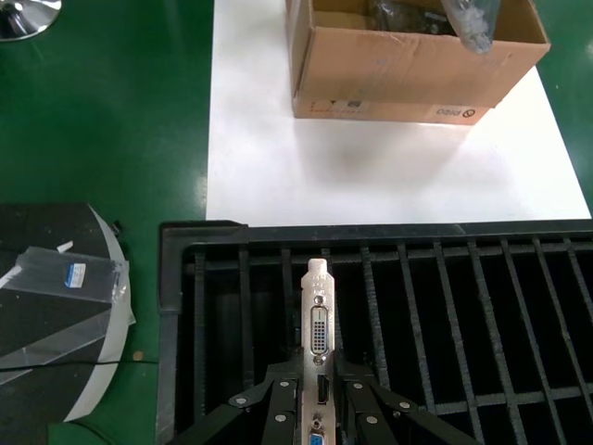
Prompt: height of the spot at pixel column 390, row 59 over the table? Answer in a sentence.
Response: The spot at pixel column 390, row 59 is 12.7 centimetres above the table.

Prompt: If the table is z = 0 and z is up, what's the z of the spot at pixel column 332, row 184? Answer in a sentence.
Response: Measured up from the table, the spot at pixel column 332, row 184 is at 0.0 centimetres.

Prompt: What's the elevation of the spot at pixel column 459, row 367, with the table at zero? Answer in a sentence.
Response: The spot at pixel column 459, row 367 is 12.2 centimetres above the table.

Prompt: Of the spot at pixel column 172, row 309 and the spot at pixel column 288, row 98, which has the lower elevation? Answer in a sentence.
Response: The one that's lower is the spot at pixel column 288, row 98.

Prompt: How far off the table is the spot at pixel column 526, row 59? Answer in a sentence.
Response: Relative to the table, the height of the spot at pixel column 526, row 59 is 14.4 centimetres.

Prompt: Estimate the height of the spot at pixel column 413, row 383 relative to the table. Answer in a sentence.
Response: Relative to the table, the height of the spot at pixel column 413, row 383 is 10.4 centimetres.

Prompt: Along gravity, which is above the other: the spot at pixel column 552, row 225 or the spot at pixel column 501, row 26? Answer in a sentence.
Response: The one that's higher is the spot at pixel column 552, row 225.

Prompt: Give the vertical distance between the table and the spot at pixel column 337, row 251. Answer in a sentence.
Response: The spot at pixel column 337, row 251 is 12.1 centimetres above the table.

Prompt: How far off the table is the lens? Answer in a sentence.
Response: The lens's height over the table is 45.2 centimetres.

